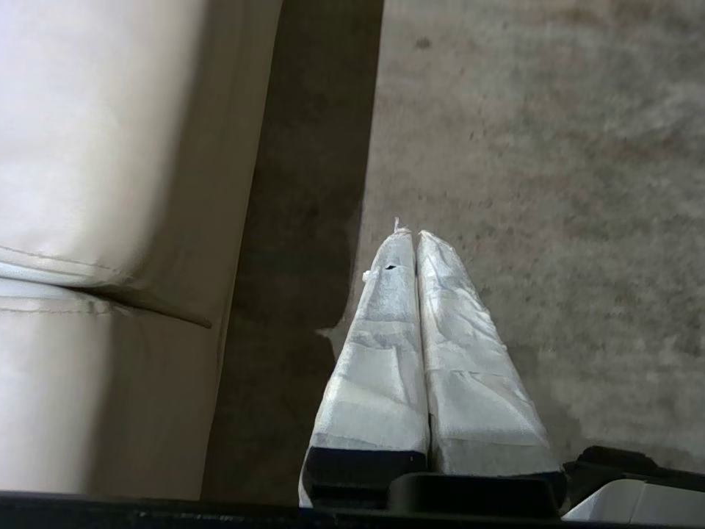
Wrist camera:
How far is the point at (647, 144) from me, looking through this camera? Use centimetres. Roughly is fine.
72

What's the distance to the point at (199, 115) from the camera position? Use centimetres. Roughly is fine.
29

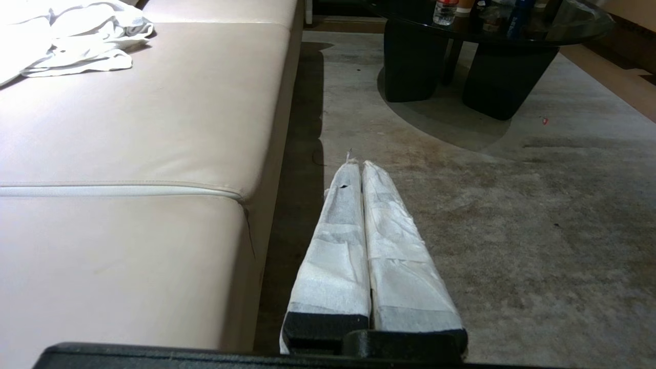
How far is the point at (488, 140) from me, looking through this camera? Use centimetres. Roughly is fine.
134

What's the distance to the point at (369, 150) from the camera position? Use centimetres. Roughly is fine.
126

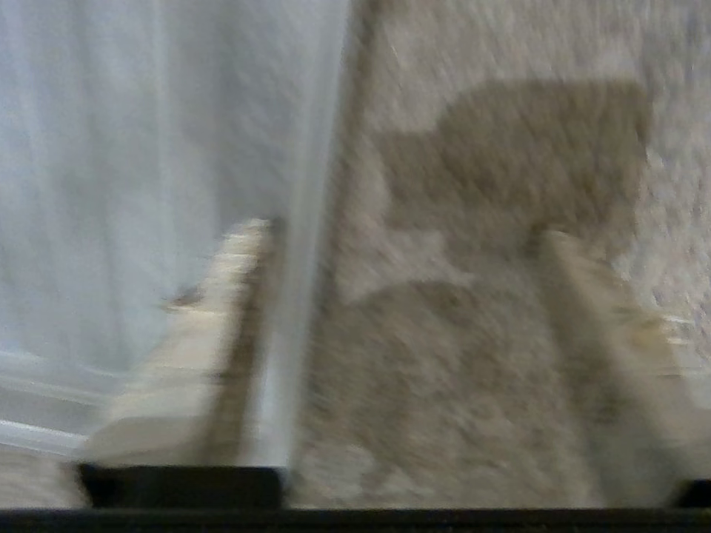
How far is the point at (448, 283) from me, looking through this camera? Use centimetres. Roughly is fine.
15

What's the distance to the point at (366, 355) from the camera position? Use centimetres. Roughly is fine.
17

